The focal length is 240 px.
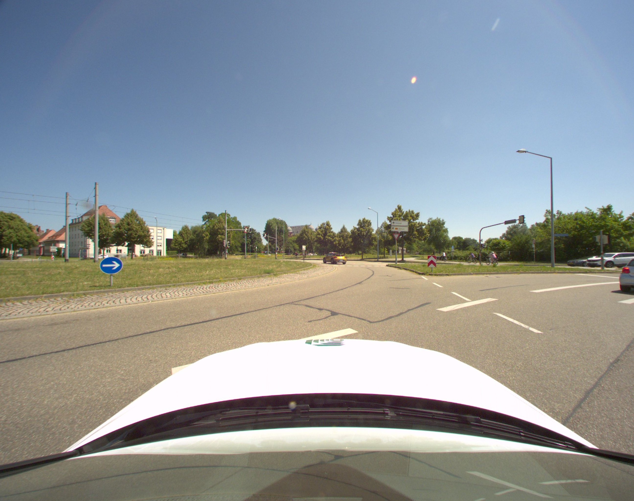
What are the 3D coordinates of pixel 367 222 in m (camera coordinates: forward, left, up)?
(50.51, -9.73, 5.50)

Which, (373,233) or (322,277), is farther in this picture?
(373,233)

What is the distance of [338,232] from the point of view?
6526cm

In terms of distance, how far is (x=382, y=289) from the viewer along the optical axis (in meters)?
9.29

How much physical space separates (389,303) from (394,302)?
0.25 meters

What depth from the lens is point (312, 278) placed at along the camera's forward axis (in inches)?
495

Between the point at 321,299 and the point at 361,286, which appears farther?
the point at 361,286

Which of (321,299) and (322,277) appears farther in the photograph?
(322,277)

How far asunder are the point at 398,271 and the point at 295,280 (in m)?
8.89

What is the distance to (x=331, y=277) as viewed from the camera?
1345 cm

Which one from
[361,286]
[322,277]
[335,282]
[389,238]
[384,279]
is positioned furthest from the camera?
[389,238]

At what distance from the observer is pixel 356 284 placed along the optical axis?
10838 millimetres

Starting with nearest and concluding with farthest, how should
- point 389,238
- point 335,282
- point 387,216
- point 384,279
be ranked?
point 335,282, point 384,279, point 387,216, point 389,238

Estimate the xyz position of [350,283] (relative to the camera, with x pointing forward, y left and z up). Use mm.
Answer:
(10966, -1337, -1567)

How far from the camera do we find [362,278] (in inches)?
524

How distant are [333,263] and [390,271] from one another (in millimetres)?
11885

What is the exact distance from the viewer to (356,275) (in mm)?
14408

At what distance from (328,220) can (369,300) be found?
5239 cm

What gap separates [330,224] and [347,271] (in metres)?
40.9

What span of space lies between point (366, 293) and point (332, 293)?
1.21 metres

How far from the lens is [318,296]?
26.0 feet

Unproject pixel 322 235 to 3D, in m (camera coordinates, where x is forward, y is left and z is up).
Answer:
(56.76, -0.20, 3.21)

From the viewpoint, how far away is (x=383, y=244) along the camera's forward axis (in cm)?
5532
